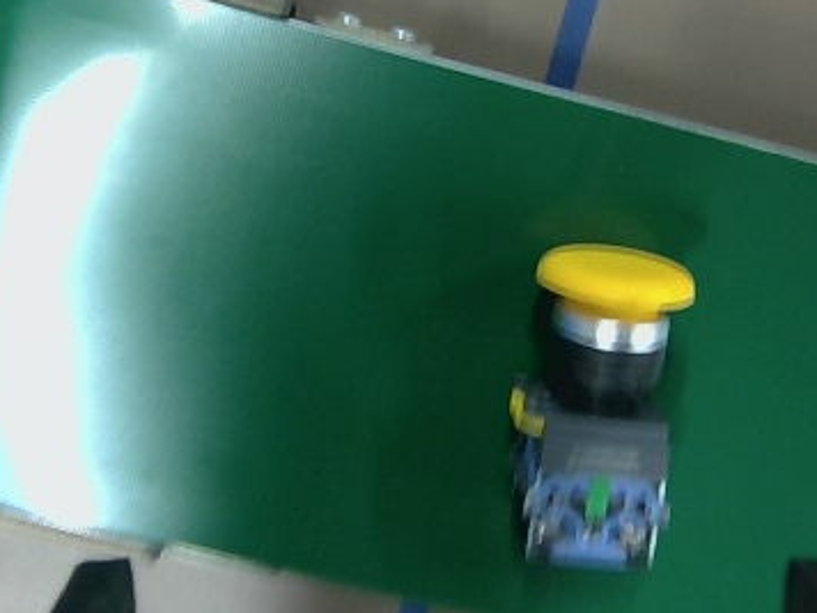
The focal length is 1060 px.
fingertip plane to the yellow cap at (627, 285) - 0.12 m
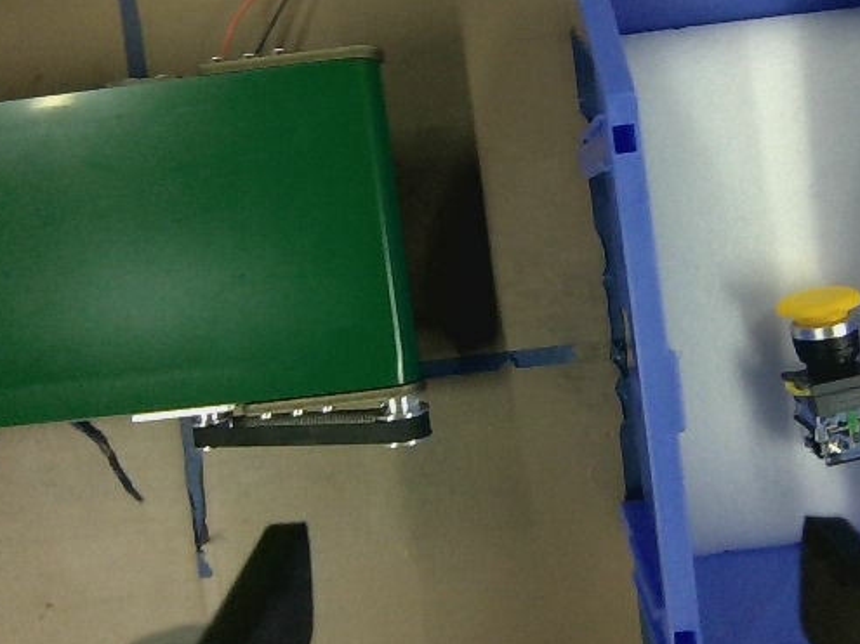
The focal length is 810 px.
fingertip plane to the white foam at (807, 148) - 0.25 m
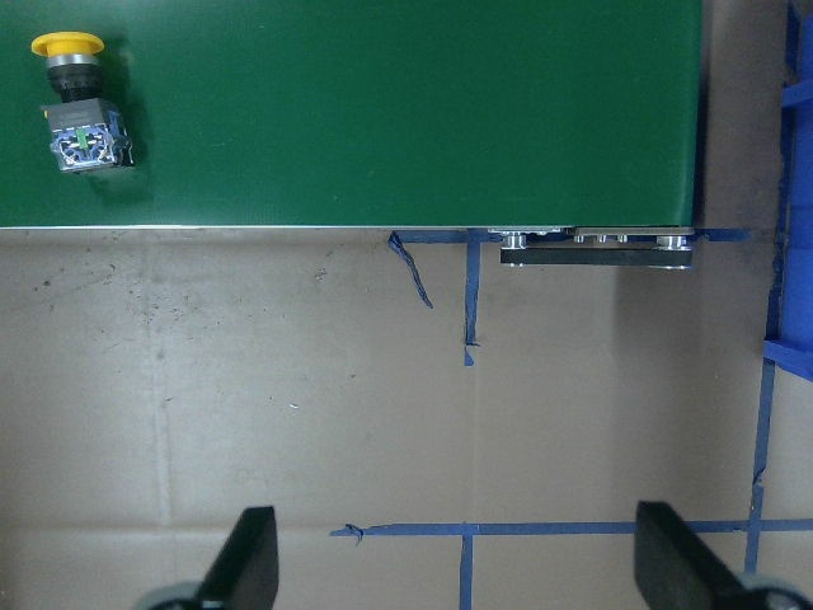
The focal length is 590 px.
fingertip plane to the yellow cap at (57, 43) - 0.22 m
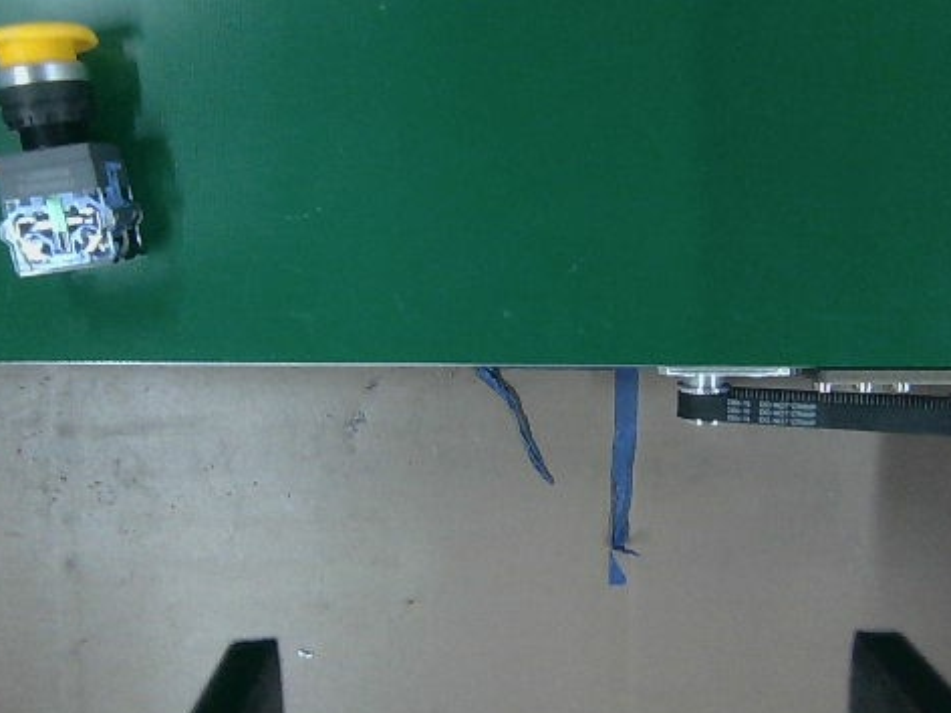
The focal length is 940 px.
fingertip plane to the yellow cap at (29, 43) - 0.16 m
